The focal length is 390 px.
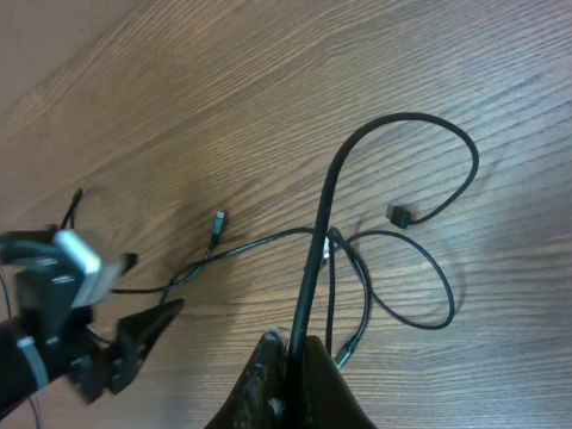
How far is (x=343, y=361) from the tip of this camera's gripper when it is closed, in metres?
0.29

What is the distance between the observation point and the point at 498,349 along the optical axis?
0.30 m

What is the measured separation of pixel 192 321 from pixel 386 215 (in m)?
0.27

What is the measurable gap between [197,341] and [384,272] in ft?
0.82

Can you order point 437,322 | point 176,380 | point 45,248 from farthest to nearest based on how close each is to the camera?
point 176,380
point 437,322
point 45,248

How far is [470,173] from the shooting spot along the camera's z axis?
0.30 m

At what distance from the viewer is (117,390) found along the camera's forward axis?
1.029 ft

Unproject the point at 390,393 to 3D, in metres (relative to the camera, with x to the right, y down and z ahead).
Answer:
(0.096, 0.164, 0.350)

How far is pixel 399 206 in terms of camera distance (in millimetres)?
334

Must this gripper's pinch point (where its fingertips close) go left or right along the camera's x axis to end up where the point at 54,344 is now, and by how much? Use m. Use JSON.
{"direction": "left", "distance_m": 0.167}

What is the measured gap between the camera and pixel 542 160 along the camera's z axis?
277 millimetres

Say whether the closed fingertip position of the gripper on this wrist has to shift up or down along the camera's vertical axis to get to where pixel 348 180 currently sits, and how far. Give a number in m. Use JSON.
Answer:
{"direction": "up", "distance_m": 0.066}

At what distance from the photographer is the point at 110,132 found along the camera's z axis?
52.2cm

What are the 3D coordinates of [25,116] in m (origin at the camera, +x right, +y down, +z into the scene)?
(-0.413, -0.156, 0.622)

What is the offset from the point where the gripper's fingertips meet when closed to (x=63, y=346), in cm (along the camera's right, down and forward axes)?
(-16.2, 6.0, 18.6)

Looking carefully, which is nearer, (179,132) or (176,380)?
(179,132)

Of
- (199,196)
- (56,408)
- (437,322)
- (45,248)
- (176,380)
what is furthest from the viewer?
(56,408)

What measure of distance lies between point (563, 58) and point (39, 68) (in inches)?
25.01

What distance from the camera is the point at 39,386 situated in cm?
27.3

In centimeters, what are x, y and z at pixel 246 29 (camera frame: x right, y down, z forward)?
(-4.1, -19.3, 40.1)

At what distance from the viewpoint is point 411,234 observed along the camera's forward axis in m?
0.33

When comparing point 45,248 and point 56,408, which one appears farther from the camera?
point 56,408

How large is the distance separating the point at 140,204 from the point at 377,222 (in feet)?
1.02

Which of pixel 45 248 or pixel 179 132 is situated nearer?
pixel 45 248

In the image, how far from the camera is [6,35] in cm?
48.4

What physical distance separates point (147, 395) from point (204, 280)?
199 millimetres

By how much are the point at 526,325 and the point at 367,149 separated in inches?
7.51
